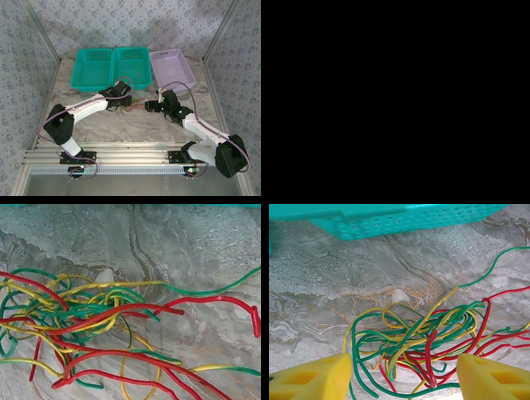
Looking at this photo, what's the depth of the point at [199, 355] (inches)? A rough figure will do. Answer in a sentence.
In camera coordinates, the point at [199, 355] has a depth of 9 in.
Estimate the camera's range to the point at [38, 252]. [inches] A rough figure will do. Answer in a sentence.
The camera is separated from the point at [38, 252] by 14 in.
Of the point at [179, 374] and the point at [3, 231], which one is farther from the camera? Answer in a sentence.
Of the point at [3, 231] and the point at [179, 374], the more distant from the viewpoint is the point at [3, 231].
